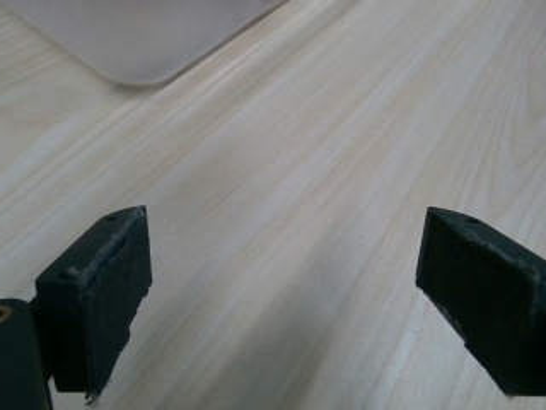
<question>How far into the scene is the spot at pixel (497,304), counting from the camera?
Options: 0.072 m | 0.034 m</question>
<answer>0.072 m</answer>
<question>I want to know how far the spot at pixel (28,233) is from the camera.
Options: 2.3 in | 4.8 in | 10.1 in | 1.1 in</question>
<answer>4.8 in</answer>
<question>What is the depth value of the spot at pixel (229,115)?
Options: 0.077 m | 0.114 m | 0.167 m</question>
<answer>0.167 m</answer>
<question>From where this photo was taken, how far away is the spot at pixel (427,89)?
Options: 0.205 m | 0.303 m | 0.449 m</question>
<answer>0.205 m</answer>
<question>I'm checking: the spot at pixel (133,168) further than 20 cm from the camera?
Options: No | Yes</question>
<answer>No</answer>
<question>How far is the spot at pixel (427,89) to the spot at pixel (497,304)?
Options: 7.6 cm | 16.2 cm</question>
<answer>16.2 cm</answer>
